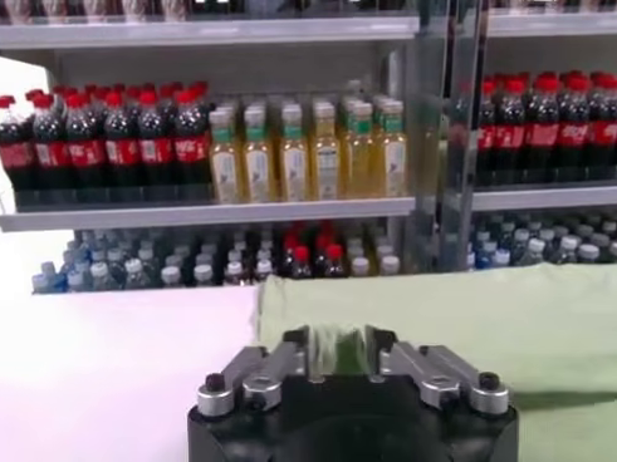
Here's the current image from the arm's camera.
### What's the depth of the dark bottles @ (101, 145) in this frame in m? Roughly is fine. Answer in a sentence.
The dark bottles @ (101, 145) appears at a camera distance of 0.86 meters.

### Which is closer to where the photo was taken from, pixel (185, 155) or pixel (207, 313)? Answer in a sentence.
Looking at pixel (185, 155) and pixel (207, 313), the camera sits closer to pixel (207, 313).

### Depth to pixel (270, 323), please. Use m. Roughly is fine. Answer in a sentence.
The estimated depth of pixel (270, 323) from the camera is 0.32 meters.

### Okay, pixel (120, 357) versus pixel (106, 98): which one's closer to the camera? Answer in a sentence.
When pixel (120, 357) and pixel (106, 98) are compared by distance to the camera, the closer is pixel (120, 357).

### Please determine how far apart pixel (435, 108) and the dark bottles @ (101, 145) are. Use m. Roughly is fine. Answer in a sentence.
Measured in 3D, the distance from pixel (435, 108) to the dark bottles @ (101, 145) is 0.68 meters.

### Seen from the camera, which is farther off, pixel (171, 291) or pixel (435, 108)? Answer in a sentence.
For pixel (171, 291) versus pixel (435, 108), the deeper object is pixel (435, 108).

